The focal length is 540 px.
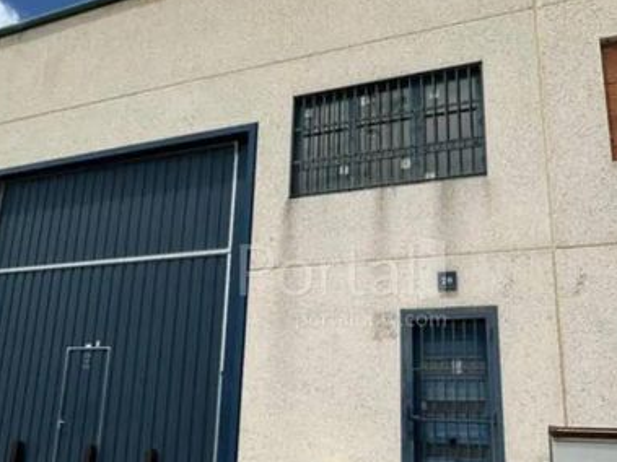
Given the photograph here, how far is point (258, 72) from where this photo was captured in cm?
764

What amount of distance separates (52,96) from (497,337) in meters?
7.88

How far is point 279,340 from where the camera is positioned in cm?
635

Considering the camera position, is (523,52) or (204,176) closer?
(523,52)

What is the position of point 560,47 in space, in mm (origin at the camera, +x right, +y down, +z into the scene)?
(2811, -2002, 5984)

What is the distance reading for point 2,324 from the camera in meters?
8.56

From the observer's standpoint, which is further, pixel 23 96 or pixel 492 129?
pixel 23 96

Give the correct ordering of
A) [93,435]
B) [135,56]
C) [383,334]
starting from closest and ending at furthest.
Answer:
[383,334]
[93,435]
[135,56]

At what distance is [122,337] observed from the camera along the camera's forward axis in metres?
7.52

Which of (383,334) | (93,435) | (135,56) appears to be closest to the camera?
(383,334)

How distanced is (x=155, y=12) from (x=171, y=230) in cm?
352

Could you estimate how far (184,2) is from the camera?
28.1 ft

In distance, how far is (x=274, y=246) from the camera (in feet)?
22.2

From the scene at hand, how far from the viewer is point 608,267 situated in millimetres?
5105

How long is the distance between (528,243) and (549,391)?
5.00 feet

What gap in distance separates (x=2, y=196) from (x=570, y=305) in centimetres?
886

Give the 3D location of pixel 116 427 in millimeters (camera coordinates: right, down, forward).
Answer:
(-2527, 2627, 7099)

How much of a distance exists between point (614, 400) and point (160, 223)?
240 inches

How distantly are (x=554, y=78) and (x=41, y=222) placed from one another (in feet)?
25.1

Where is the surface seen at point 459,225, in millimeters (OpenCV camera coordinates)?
(1691, -47, 5862)

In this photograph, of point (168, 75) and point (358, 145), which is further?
point (168, 75)

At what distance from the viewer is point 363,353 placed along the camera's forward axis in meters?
5.87

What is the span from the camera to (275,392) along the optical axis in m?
6.15
